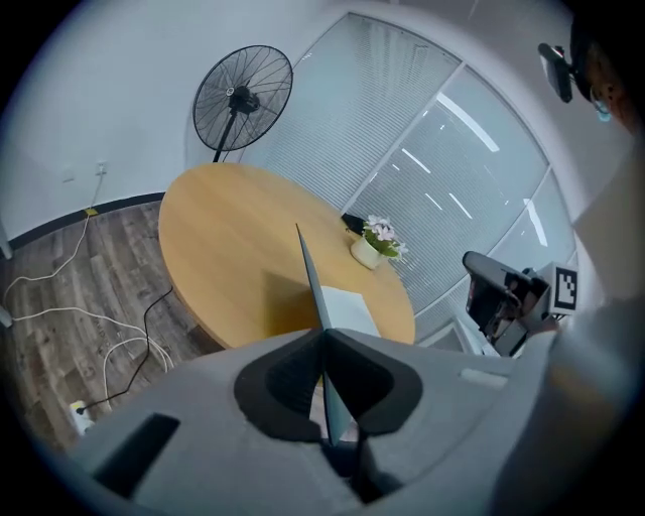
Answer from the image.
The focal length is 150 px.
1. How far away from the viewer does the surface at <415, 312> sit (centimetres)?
120.8cm
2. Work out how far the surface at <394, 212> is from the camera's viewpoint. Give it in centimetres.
100.4cm
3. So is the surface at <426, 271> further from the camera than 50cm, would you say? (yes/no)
yes
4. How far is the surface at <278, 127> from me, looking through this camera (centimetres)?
100.8cm
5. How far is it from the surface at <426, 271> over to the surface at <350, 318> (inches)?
43.2in
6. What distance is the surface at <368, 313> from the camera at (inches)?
13.5in
